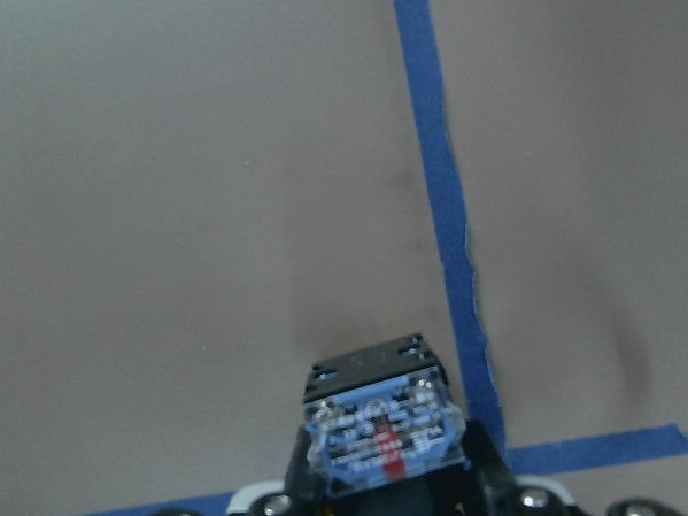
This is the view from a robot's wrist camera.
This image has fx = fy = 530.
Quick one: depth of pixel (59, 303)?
I'd estimate 6.7 inches.
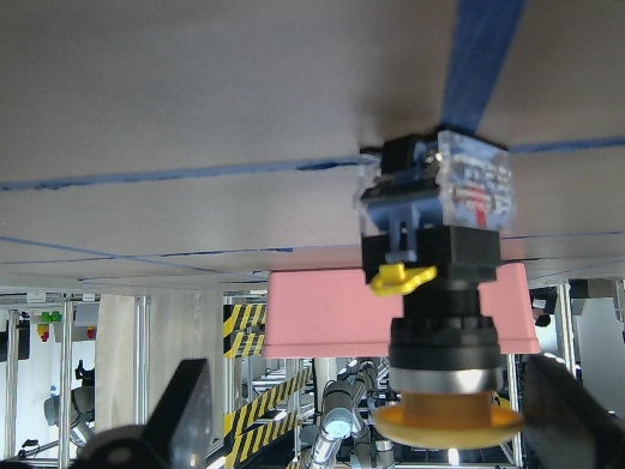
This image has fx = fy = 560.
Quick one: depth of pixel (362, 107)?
I'd estimate 5.0 inches.
